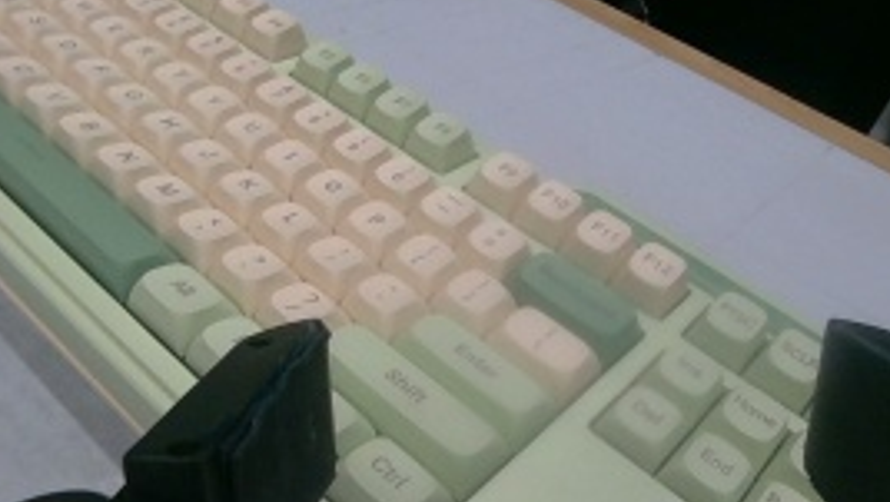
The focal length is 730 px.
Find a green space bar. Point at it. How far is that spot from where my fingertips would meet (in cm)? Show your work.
Where the fingertips would meet: pixel (570, 387), depth ≈ 11.2 cm
Green space bar: pixel (111, 244), depth ≈ 17.7 cm
Ahead = object depth - fingertip depth = 17.7 - 11.2 = 6.5 cm
Right of the fingertips ≈ -10.8 cm
Down from the fingertips ≈ -3.1 cm
Straight-line distance = √(ahead² + right² + down²) = √(6.5² + (-10.8)² + (-3.1)²) = 13.0 cm
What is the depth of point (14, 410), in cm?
17.0
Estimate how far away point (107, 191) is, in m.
0.198
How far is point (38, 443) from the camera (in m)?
0.165
